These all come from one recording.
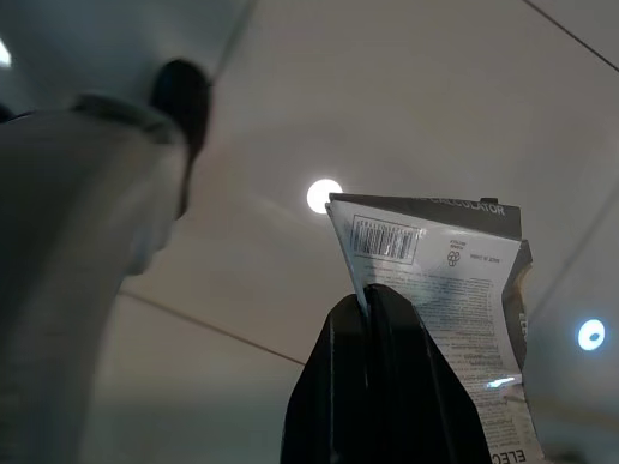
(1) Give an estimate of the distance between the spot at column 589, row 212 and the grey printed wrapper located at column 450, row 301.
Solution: My estimate is 29.9 in.
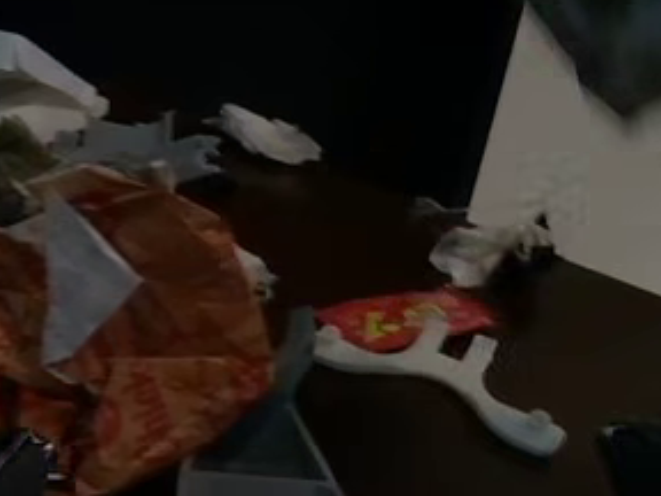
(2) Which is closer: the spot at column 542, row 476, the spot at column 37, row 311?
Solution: The spot at column 37, row 311, I think.
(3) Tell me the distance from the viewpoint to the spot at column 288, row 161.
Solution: That's 23.2 in.
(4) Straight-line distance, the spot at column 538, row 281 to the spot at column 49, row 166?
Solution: Roughly 10.0 in.
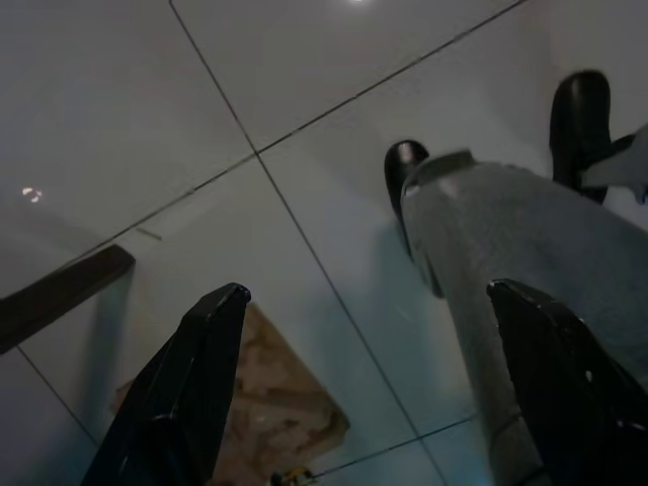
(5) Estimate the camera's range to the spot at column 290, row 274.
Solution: Somewhere near 26.1 in.
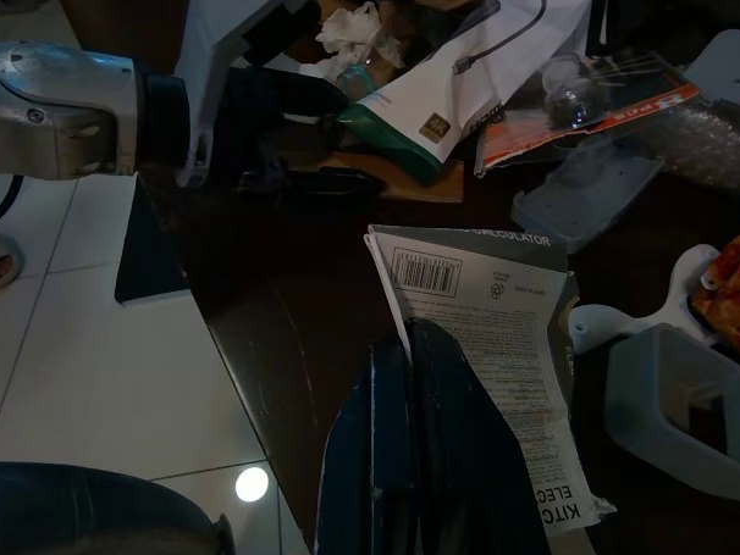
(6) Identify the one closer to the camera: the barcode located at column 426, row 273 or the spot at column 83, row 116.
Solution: The barcode located at column 426, row 273 is in front.
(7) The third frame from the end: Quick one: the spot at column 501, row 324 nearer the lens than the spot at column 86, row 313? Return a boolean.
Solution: False
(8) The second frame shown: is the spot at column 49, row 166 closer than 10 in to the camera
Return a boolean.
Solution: False
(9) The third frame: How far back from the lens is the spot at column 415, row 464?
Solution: I'd say 30.8 in.
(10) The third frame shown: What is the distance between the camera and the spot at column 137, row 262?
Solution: Maybe 26.0 in.
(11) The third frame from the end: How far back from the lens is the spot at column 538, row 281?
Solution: It's about 19.2 in away.
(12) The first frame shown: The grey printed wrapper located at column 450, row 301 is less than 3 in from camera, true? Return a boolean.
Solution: False
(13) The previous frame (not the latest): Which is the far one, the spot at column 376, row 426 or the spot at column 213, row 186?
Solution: The spot at column 376, row 426 sits farther back.
